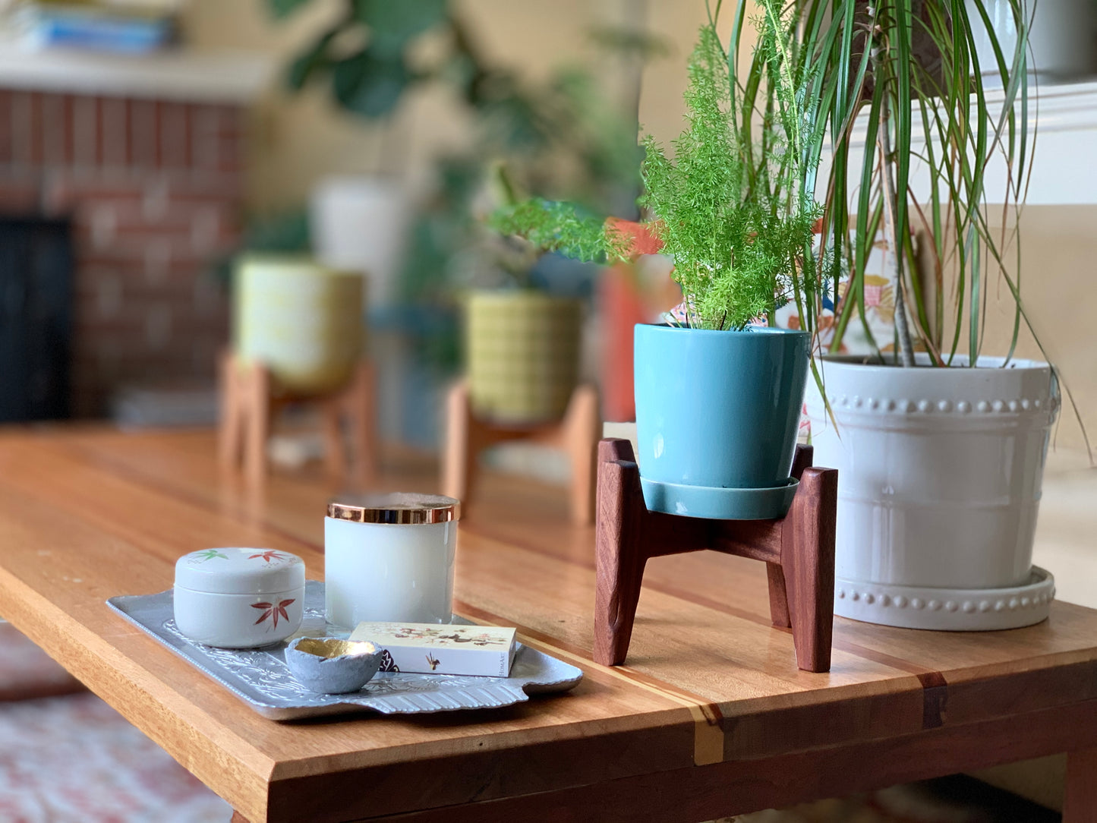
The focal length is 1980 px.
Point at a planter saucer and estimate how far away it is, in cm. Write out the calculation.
Pixel: (948, 603)
Opposite edges: (833, 606), (1049, 603)
Size in pixels = √((1049 − 833)² + (606 − 603)²) = 216 px
True size ≈ 15.9 cm
Depth = focal length × true size ÷ size in pixels = 1980 × 15.9 ÷ 216 = 145.8 cm
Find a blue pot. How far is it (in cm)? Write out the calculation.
Pixel: (717, 419)
Opposite edges: (715, 516), (722, 332)
Size in pixels = √((722 − 715)² + (516 − 332)²) = 184 px
True size ≈ 12.4 cm
Depth = focal length × true size ÷ size in pixels = 1980 × 12.4 ÷ 184 = 133.4 cm
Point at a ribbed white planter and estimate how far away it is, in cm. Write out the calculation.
Pixel: (937, 492)
Opposite edges: (922, 360), (954, 628)
Size in pixels = √((954 − 922)² + (628 − 360)²) = 270 px
True size ≈ 19.8 cm
Depth = focal length × true size ÷ size in pixels = 1980 × 19.8 ÷ 270 = 145.2 cm
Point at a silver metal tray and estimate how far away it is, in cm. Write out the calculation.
Pixel: (376, 696)
Opposite edges: (106, 603), (577, 682)
Size in pixels = √((577 − 106)² + (682 − 603)²) = 478 px
True size ≈ 30.3 cm
Depth = focal length × true size ÷ size in pixels = 1980 × 30.3 ÷ 478 = 125.5 cm
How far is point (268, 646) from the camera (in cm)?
133.5
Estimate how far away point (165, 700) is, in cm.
123.0
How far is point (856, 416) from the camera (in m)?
1.46
